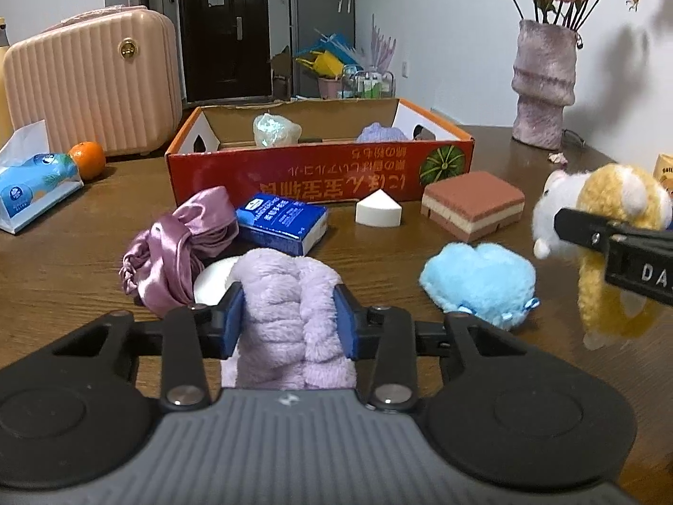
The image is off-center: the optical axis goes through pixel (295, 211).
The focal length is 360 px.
> where is the blue plush relative to the camera? answer as x, y, z in centimetres, using x right, y up, z forward.
(12.2, -5.0, 20.7)
> where is the pale wad relative to the camera? answer as x, y, z in centimetres, using x right, y up, z forward.
(-2.0, 10.4, 48.3)
> Taking the camera as the origin, where is the blue tissue pack? Express it as x, y, z in centimetres along x right, y up, z forward.
(-0.8, -1.2, 30.6)
> Give the position of the purple satin scrunchie in the camera frame (x right, y up, z forward), in centimetres.
(-7.1, -3.1, 21.5)
> What is the position of the fluffy lilac headband in centimetres, measured from the camera along the axes x right, y up, z forward?
(-0.1, -3.7, 14.3)
